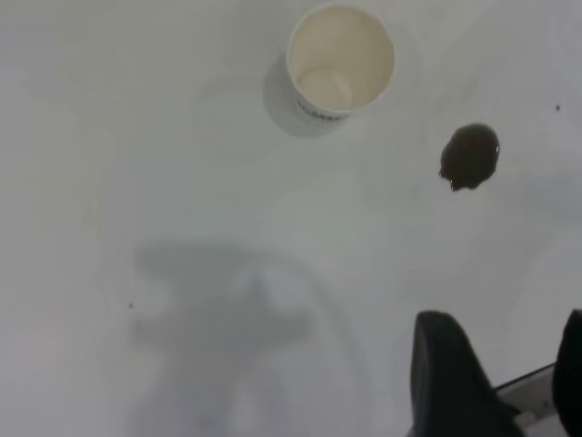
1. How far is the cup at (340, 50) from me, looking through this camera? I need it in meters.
0.519 meters.
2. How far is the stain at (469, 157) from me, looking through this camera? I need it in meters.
0.574 meters.
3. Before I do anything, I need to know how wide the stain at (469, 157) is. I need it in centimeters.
6.9 centimeters.
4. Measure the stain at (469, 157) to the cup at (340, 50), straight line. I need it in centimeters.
17.3 centimeters.
